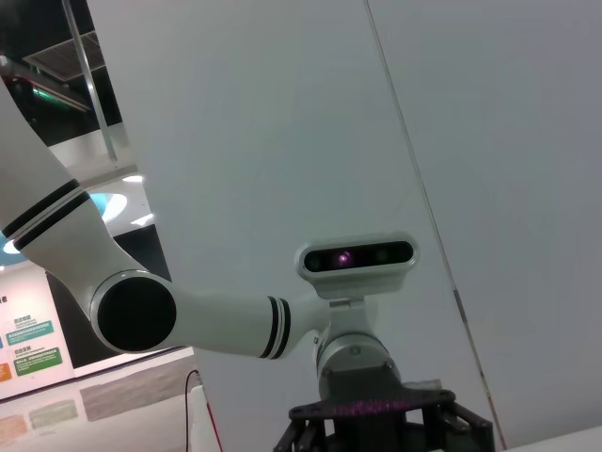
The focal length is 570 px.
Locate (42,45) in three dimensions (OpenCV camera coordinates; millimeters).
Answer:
(-1162, -802, 2526)

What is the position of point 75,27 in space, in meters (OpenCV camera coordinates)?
(-0.993, -0.859, 2.465)

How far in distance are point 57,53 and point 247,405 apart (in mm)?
2402

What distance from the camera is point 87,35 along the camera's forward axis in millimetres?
2484

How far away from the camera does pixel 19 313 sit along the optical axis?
10.293ft

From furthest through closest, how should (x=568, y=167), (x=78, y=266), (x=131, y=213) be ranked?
(x=131, y=213) → (x=568, y=167) → (x=78, y=266)

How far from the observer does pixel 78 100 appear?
292.0 cm

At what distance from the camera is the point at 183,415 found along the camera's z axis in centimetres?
241.7

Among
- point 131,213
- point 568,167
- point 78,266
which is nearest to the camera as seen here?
point 78,266

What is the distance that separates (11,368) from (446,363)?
3080 millimetres

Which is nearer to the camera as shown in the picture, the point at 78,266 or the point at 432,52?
the point at 78,266

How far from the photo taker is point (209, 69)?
72.2 cm

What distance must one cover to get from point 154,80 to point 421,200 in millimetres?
370

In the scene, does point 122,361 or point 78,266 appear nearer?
point 78,266

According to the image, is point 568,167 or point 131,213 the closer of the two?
point 568,167

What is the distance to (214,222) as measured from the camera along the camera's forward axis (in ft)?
2.333

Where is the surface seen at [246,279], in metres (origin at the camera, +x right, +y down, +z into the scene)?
(-0.075, 0.063, 0.704)

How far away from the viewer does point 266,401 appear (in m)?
0.699

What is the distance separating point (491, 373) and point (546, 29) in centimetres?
41.5

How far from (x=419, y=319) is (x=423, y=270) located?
60 mm

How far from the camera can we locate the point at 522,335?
0.684 meters

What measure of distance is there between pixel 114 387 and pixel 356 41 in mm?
2822

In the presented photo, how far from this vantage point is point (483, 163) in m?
0.691
